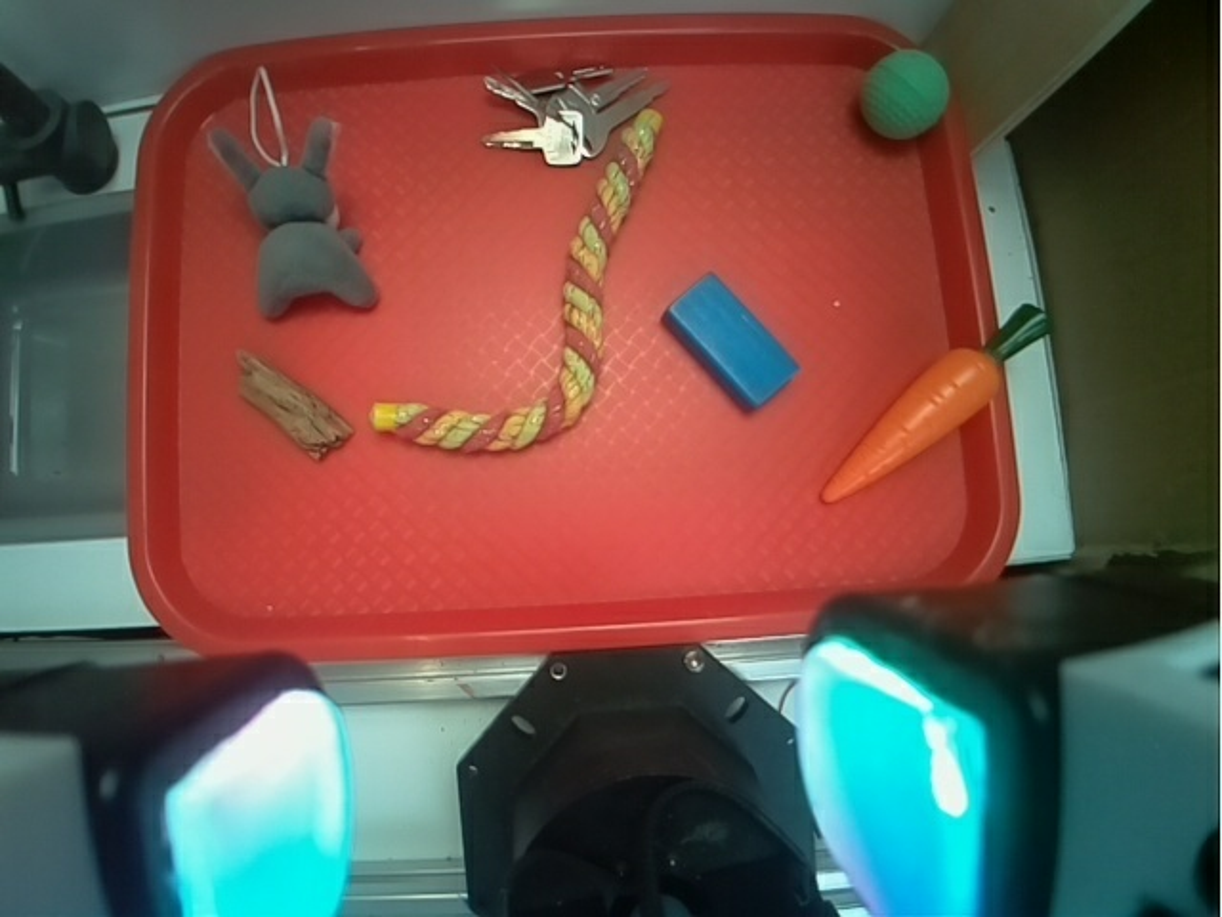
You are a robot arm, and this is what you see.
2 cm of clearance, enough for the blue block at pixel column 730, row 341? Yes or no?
no

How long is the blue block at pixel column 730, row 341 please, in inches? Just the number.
2.6

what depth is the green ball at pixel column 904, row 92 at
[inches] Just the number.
12.0

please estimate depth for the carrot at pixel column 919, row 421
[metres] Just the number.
0.306

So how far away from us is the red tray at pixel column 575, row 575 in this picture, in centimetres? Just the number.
31.4

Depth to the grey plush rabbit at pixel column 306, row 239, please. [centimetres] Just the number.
30.7

